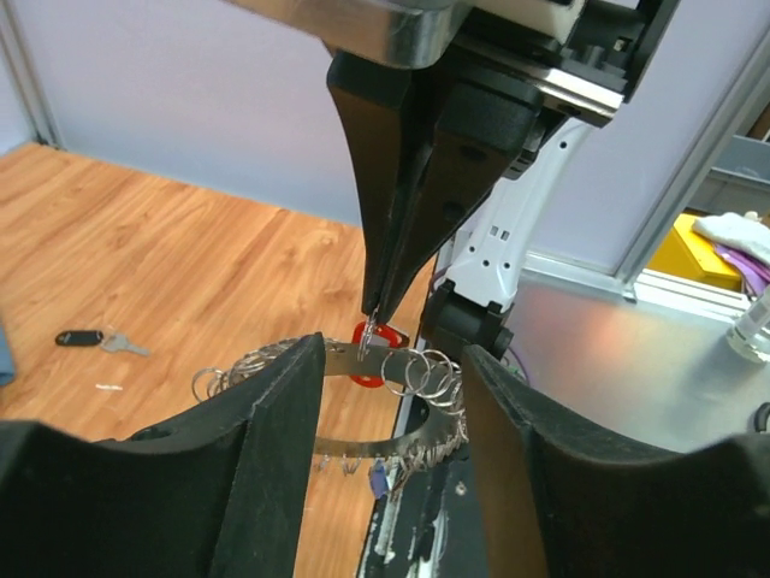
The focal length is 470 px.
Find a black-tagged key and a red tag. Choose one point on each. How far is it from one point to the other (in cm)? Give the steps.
Black-tagged key: at (76, 337), depth ≈ 51.3 cm
Red tag: at (397, 340), depth ≈ 21.7 cm
Gap across the image ≈ 35.3 cm
Depth gap = 51.3 - 21.7 = 29.6 cm
Total distance = sqrt(gap across the image^2 + depth gap^2) = sqrt(35.3^2 + 29.6^2) = 46.1 cm
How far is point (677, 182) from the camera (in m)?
0.64
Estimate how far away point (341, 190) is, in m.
0.78
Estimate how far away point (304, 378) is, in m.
0.12
